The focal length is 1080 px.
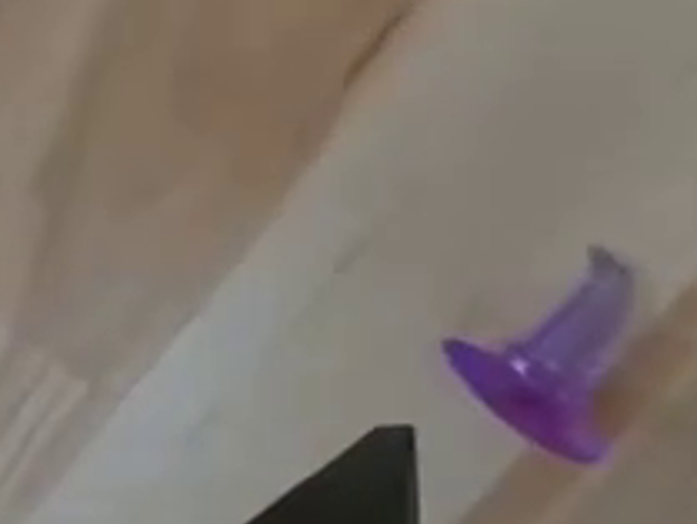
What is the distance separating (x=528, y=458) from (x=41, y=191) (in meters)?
0.067

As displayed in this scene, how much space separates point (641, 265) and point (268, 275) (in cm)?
4.4

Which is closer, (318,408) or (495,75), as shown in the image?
(495,75)

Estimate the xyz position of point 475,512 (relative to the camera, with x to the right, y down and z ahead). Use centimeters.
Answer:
(1.7, 3.3, 14.2)

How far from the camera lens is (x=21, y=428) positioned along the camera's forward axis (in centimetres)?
14.2

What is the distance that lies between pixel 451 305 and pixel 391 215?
0.53 inches

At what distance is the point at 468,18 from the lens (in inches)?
4.52

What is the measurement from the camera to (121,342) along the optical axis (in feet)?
0.445

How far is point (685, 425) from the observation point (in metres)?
0.133

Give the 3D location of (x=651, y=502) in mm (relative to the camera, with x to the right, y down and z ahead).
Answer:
(40, 32, 139)

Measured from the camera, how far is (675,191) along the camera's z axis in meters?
0.121

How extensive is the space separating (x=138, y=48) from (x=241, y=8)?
12mm

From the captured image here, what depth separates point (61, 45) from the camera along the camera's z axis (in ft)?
0.396

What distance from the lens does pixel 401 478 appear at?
93mm

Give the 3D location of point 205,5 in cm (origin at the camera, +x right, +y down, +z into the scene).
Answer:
(-1.5, -2.7, 11.7)

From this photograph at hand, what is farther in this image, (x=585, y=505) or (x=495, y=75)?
(x=585, y=505)

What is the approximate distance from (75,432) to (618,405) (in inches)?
2.71

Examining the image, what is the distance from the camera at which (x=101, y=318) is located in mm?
135

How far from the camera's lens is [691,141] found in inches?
4.64
